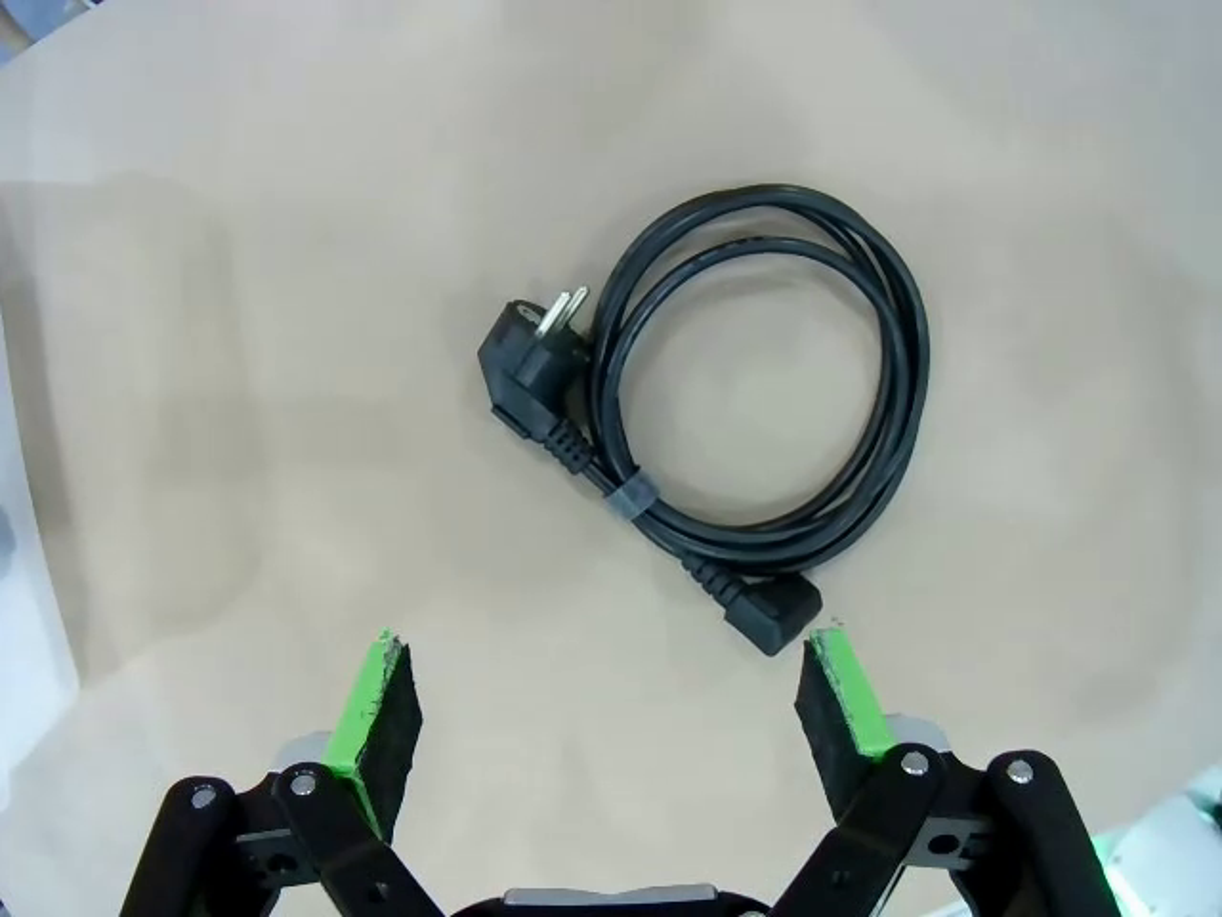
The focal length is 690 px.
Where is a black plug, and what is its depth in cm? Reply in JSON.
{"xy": [531, 358], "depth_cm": 23.9}
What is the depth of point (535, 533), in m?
0.278
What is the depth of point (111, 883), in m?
0.298
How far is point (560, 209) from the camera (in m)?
0.261
